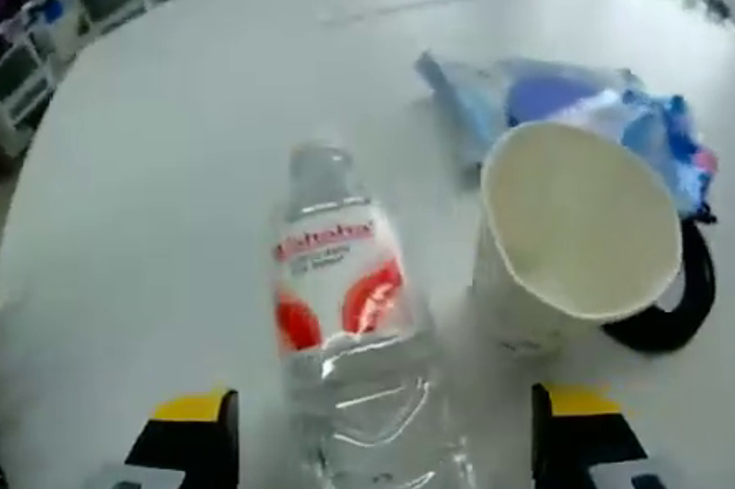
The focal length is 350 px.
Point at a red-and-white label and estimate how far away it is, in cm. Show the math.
Pixel: (337, 283)
Opposite edges: (276, 289), (399, 264)
Size in the image = sqrt((399 - 276)^2 + (289 - 264)^2) = 126 px
Real size ≈ 4.2 cm
Depth = focal length * real size / size in the image = 350 * 4.2 / 126 = 11.7 cm
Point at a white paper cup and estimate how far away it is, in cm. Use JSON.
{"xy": [580, 237], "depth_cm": 12.7}
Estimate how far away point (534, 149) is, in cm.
10.8
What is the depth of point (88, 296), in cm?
17.4
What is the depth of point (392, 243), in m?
0.119
